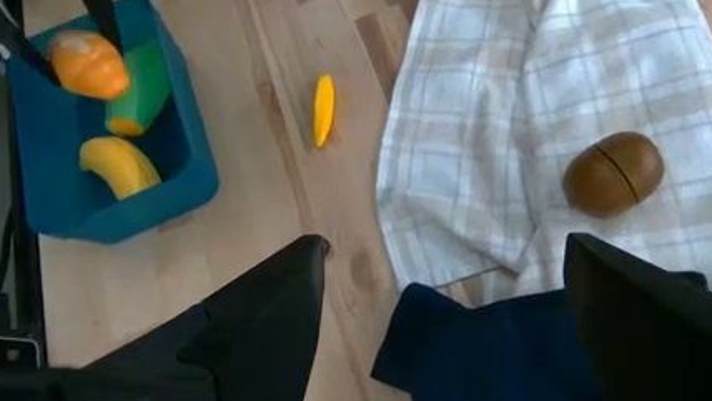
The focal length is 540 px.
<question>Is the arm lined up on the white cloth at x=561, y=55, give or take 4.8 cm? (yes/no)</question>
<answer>no</answer>
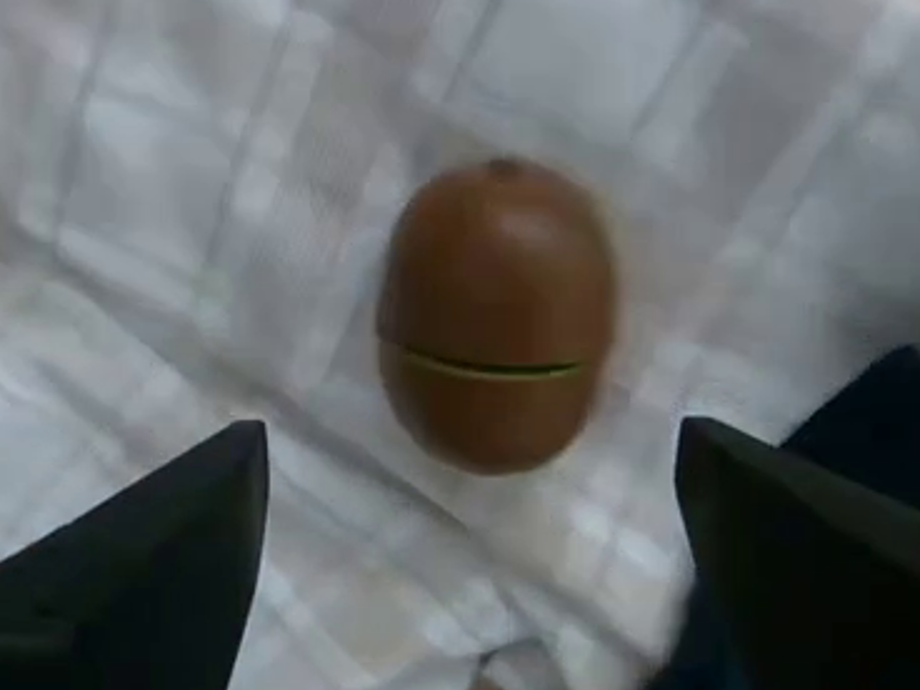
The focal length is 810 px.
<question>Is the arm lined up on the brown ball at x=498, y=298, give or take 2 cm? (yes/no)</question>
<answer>yes</answer>
